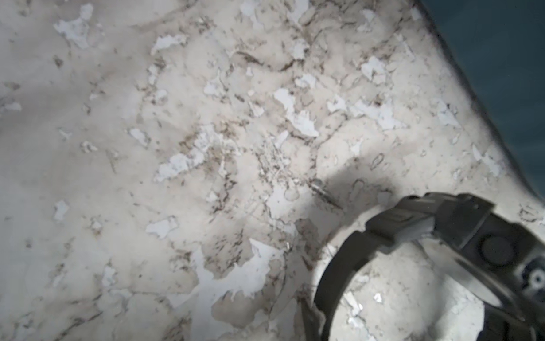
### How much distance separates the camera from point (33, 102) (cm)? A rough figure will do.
Close to 10 cm.

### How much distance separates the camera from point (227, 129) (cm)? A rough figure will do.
Close to 11 cm.

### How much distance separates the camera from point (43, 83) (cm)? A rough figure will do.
Close to 10 cm.

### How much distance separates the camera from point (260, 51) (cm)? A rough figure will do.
Close to 12 cm.

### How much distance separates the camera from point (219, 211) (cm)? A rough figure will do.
Close to 11 cm.

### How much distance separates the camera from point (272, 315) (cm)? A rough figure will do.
Close to 11 cm.

